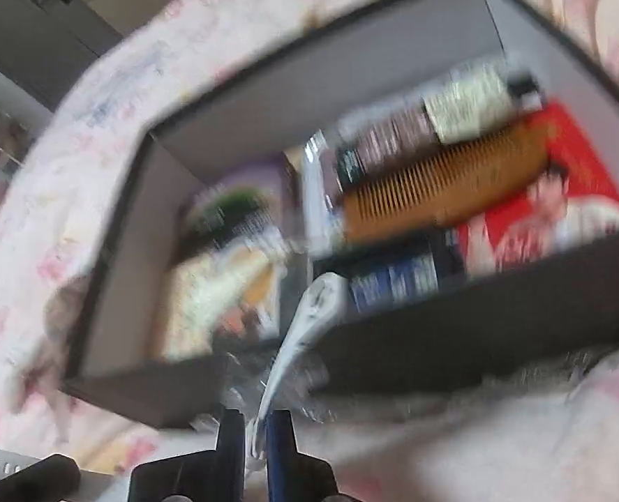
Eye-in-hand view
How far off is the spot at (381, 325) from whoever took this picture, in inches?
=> ~5.4 inches.
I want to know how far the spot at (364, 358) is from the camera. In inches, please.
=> ~6.0 inches.
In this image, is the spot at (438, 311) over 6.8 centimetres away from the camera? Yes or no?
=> Yes.
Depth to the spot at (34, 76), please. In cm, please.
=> ~236.3 centimetres.
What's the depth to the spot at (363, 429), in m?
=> ~0.173 metres.
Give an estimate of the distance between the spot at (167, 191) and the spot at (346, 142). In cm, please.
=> ~16.1 centimetres.
